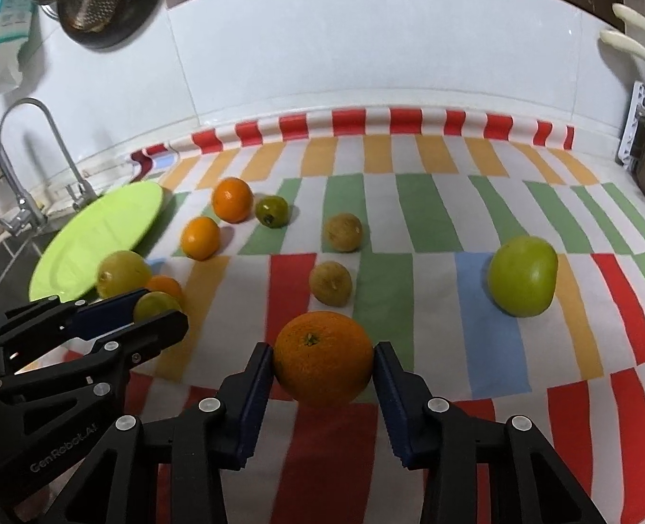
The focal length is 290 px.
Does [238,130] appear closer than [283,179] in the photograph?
No

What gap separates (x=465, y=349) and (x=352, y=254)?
104 mm

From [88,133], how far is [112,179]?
11.3 cm

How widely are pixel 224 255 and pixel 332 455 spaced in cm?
17.3

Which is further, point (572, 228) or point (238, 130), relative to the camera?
point (238, 130)

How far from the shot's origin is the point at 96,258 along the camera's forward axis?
260 millimetres

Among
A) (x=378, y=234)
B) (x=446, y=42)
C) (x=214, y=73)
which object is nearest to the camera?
(x=378, y=234)

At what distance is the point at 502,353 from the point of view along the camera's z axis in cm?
14.1

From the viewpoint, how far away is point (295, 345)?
4.16 inches

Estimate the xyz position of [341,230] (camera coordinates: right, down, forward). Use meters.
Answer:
(0.013, -0.022, 0.203)

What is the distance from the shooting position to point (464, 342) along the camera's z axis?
0.151 meters

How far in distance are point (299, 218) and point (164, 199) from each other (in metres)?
0.200

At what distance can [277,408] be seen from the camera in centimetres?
14.1

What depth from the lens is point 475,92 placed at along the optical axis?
0.313 m

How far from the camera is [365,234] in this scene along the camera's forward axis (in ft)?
0.744

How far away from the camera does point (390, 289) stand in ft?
0.612

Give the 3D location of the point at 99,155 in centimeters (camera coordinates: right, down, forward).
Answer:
(-43.9, -21.4, 42.6)

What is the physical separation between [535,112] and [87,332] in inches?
21.44

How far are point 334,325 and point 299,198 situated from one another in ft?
0.616

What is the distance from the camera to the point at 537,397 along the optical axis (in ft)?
0.385

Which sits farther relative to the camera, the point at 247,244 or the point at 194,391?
the point at 247,244

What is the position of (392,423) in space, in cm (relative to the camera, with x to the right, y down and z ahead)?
(2.1, 4.8, 7.7)

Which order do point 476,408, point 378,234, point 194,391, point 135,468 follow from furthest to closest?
point 378,234 → point 194,391 → point 476,408 → point 135,468
